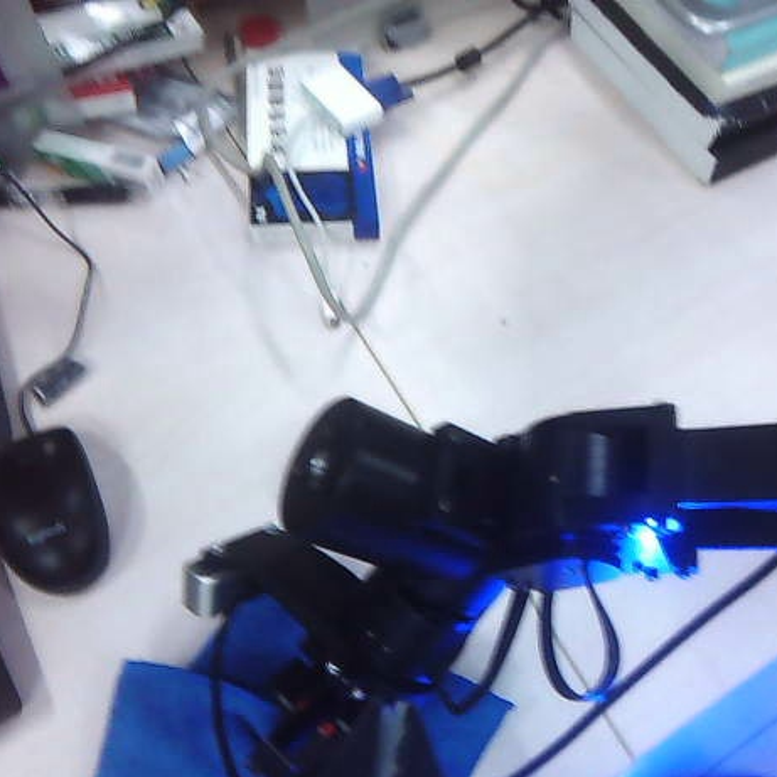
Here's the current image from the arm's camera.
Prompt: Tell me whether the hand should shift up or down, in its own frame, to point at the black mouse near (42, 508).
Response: Move the gripper down.

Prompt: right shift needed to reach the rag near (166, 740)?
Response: no

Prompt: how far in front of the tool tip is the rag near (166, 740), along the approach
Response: The rag near (166, 740) is 20.7 centimetres ahead.

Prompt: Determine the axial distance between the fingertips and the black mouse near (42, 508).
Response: Estimated 30.1 centimetres.

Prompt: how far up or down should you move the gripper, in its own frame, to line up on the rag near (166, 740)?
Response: It's 27.6 centimetres down in the gripper's frame.

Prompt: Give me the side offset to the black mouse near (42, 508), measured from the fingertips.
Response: Close to 24.3 centimetres to the left.

